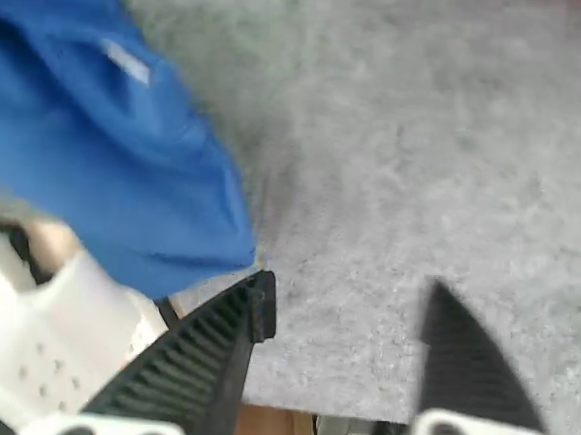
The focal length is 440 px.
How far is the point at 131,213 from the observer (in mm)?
195

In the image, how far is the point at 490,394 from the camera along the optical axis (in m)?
0.083

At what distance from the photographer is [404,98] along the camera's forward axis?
19.0 cm

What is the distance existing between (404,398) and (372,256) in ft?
0.325

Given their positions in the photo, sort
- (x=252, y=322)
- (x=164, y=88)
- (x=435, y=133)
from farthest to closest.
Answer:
1. (x=435, y=133)
2. (x=164, y=88)
3. (x=252, y=322)

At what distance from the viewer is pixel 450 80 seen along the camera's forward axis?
187 mm

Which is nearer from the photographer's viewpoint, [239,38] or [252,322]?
[252,322]

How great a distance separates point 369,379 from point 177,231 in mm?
140

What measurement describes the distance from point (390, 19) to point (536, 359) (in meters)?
0.203

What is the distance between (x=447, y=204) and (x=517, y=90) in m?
0.058

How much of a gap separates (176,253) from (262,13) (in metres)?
0.109

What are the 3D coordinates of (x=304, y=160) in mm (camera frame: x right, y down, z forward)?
(6, -26, 201)

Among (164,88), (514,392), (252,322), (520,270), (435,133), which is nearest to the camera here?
(514,392)

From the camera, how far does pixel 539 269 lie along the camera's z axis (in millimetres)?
226

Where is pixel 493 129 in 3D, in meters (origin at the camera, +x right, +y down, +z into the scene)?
(0.091, -0.039, 0.196)

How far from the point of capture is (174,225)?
19.9 cm

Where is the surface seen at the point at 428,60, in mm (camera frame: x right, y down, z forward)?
(57, -65, 183)

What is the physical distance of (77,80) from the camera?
178mm

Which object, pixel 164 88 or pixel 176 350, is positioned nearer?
pixel 176 350

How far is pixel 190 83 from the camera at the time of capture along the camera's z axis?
187mm

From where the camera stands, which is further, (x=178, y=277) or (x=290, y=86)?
(x=178, y=277)

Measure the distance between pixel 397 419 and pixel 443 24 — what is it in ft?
0.723

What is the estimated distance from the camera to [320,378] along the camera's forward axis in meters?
0.256
